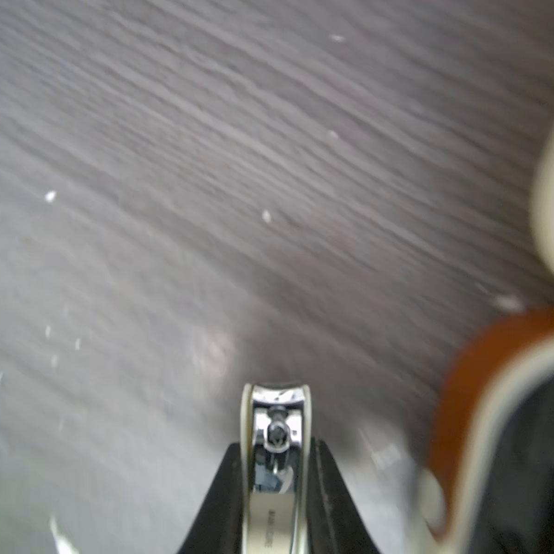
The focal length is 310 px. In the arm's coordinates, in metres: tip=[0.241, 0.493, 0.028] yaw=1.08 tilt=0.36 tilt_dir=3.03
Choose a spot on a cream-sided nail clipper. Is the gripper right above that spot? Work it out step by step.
Cream-sided nail clipper: pixel (275, 426)
Going straight down, the gripper lands at: (288, 455)
Gap right in the image ≈ -0.001 m
Gap up in the image ≈ 0.020 m
Image right, in the arm's axes = (cos(yaw), sin(yaw)) = (cos(1.08), sin(1.08)) = (0.471, 0.882)
Image up, in the arm's axes = (-sin(yaw), cos(yaw)) = (-0.882, 0.471)
Move = gap right × image right + gap up × image up = -0.001 × (0.471, 0.882) + 0.020 × (-0.882, 0.471) = (-0.018, 0.009) m
Goal = tip + move = (0.241, 0.493) + (-0.018, 0.009) = (0.223, 0.502) m
Distance to move = √((-0.018)² + 0.009²) = 0.02012 m
Lined up (within 0.02 m)? 0.02012 ≥ 0.02, so no
